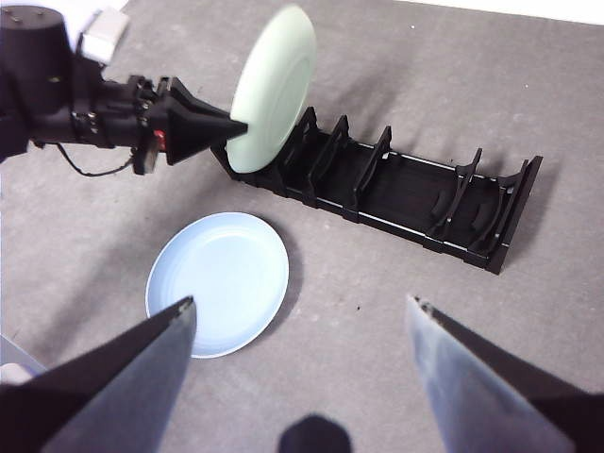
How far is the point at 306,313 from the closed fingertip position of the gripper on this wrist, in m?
0.41

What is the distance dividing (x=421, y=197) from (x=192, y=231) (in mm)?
319

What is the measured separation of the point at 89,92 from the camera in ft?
1.26

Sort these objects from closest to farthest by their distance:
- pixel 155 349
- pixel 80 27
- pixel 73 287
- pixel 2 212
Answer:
pixel 155 349, pixel 80 27, pixel 73 287, pixel 2 212

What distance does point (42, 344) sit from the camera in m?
0.60

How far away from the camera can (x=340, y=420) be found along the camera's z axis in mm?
469

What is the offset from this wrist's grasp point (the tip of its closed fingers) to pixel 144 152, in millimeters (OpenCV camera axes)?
(-165, -99, 294)

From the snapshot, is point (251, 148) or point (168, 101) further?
point (251, 148)

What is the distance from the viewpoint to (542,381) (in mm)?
85

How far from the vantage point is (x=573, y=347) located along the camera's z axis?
1.465 feet

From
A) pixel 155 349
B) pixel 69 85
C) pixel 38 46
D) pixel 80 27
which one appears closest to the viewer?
pixel 155 349

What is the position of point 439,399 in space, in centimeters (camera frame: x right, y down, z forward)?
(3.4, 4.5, 11.1)

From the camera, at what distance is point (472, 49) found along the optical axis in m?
0.66

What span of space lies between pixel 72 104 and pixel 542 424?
42.5 cm

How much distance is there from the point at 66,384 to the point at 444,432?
88mm

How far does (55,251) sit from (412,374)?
566 mm

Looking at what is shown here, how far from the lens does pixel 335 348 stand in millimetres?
506

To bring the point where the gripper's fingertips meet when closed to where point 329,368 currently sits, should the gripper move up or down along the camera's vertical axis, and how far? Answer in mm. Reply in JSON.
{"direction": "down", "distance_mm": 142}

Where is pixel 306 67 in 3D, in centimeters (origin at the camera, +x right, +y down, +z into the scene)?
(-0.4, -17.9, 48.5)

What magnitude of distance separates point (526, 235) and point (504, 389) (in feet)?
1.58

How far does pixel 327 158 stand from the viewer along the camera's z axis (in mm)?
573

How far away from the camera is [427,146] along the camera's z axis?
0.60 m

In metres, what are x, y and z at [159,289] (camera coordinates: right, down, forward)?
(-0.203, 0.087, 0.579)

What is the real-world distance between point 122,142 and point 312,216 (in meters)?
0.27

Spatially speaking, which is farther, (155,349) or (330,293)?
(330,293)

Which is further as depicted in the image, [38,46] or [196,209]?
[196,209]

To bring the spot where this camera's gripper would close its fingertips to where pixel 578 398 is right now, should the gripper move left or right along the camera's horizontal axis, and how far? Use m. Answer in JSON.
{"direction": "right", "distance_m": 0.043}
